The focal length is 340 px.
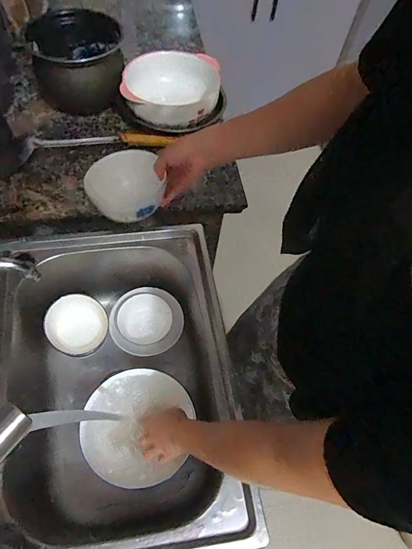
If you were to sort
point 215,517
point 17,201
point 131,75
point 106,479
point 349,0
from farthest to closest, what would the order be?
point 349,0
point 131,75
point 17,201
point 106,479
point 215,517

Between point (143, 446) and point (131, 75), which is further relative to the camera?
point (131, 75)

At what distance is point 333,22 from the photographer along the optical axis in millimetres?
1820

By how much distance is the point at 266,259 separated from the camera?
3.005 feet

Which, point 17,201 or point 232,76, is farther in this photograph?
point 232,76

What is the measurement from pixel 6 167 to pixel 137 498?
2.257 ft

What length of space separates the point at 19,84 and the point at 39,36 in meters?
0.136

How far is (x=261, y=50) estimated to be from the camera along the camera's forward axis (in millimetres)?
1806

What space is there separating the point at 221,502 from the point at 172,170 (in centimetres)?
49.4

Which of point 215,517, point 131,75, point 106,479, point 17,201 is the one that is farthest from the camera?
point 131,75

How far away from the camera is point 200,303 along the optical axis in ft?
2.119

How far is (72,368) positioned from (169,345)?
202mm

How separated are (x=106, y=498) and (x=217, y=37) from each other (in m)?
1.820

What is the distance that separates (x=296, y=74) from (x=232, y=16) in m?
0.450

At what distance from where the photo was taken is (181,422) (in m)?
0.460

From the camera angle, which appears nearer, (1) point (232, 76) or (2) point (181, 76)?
(2) point (181, 76)

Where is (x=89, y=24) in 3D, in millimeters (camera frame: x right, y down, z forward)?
(-254, -522, 810)

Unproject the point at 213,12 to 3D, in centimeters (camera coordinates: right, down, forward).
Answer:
(1.5, -105.2, 160.7)

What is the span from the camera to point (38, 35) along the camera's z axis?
2.482 ft

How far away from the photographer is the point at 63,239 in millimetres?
617

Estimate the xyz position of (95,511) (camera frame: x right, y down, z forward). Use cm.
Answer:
(-18.7, 40.1, 51.3)

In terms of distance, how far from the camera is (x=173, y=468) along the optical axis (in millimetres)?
504

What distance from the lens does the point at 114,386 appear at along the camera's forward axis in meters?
0.581
